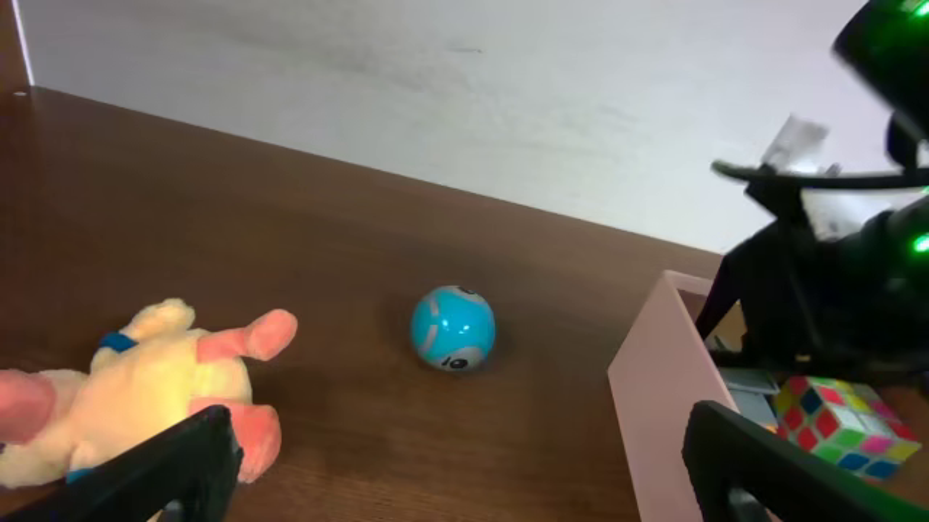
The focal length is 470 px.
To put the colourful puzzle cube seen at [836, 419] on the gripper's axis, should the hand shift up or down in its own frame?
Move the gripper down.
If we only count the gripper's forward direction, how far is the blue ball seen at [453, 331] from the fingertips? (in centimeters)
The blue ball seen at [453, 331]: 18.8 cm.
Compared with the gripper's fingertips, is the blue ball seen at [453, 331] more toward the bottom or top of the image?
The blue ball seen at [453, 331] is closer to the top edge than the gripper's fingertips.
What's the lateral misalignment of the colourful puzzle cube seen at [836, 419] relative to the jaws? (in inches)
9.6 in right, roughly.
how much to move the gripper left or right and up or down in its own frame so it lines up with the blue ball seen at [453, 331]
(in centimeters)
It's 0.8 cm left and 10.5 cm down in the gripper's frame.
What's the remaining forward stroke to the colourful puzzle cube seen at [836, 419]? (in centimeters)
I'd say 16.0 cm.
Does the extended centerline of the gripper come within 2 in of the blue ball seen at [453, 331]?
No.
